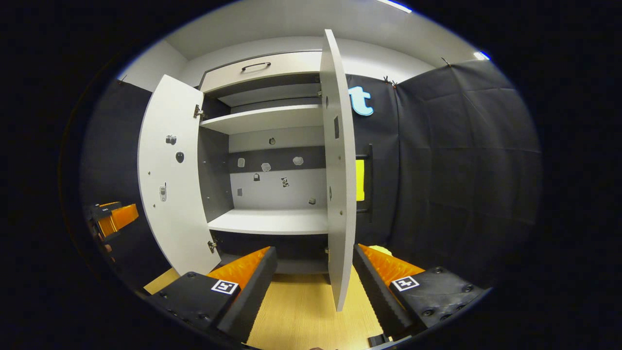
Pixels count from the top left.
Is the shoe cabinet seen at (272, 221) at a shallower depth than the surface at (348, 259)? no
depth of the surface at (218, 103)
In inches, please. about 23.5 inches
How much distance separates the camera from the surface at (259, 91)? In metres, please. about 0.586 metres
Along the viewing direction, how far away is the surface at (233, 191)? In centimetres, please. about 79.3 centimetres
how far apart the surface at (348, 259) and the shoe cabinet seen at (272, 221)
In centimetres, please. about 44.8 centimetres
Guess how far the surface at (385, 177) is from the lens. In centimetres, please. about 88.0 centimetres
